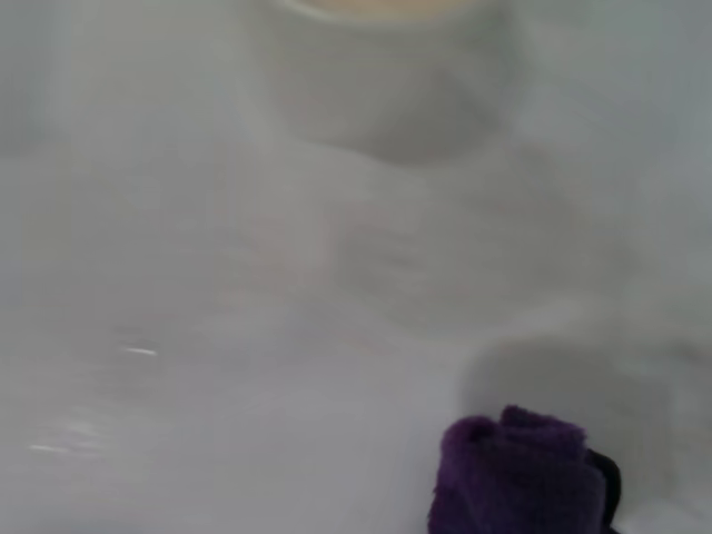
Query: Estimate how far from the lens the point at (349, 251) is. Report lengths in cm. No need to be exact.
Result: ~20 cm
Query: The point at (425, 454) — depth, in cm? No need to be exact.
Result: ~20 cm
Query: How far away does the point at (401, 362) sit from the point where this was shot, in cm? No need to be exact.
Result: ~20 cm
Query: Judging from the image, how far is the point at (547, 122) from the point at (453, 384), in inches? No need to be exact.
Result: ~3 in
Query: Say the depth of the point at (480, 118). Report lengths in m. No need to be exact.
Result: ~0.20 m
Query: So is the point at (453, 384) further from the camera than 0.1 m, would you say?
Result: yes
